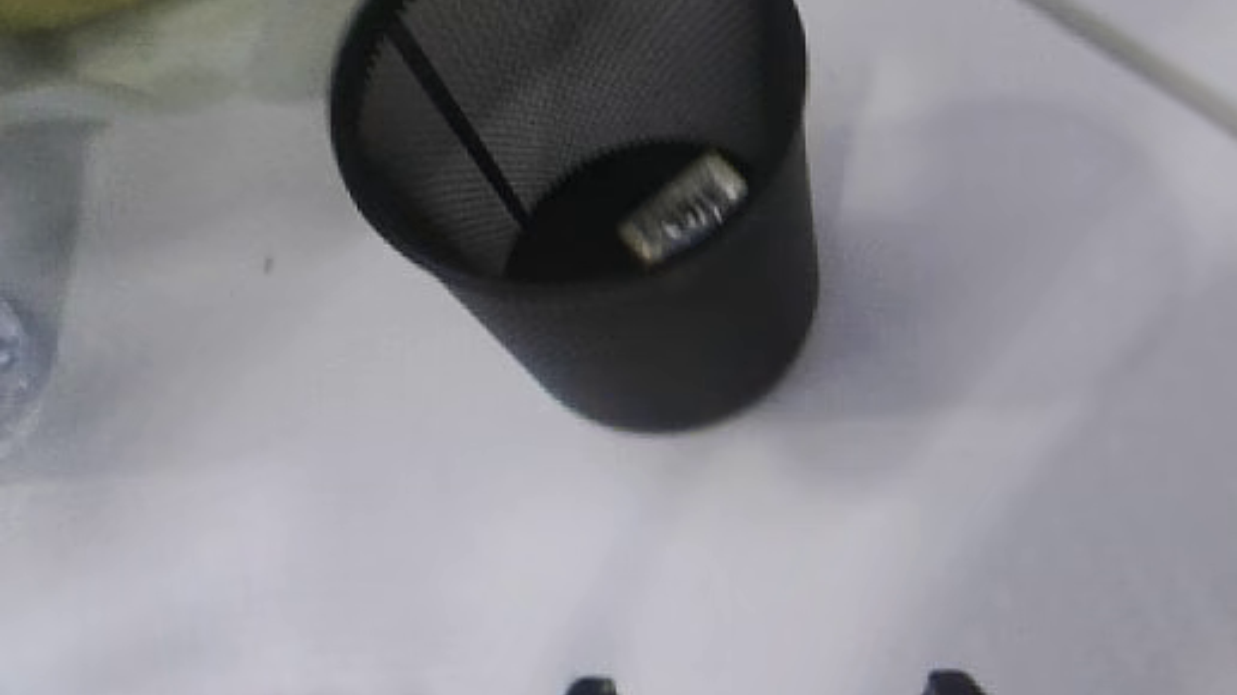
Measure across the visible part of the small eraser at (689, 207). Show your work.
Real size: about 3.4 cm
Edges: (633, 256), (735, 169)
Apparent size = sqrt((735 - 633)^2 + (256 - 169)^2) = 134 px
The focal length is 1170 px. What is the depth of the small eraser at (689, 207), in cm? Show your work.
Depth = focal length * real size / apparent size = 1170 * 3.4 / 134 = 29.7 cm
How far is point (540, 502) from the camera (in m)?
0.29
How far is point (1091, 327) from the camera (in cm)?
29.1
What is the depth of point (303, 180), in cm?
32.0
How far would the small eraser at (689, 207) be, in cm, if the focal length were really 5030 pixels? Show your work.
Depth = focal length * real size / apparent size = 5030 * 3.4 / 134 = 127.6 cm
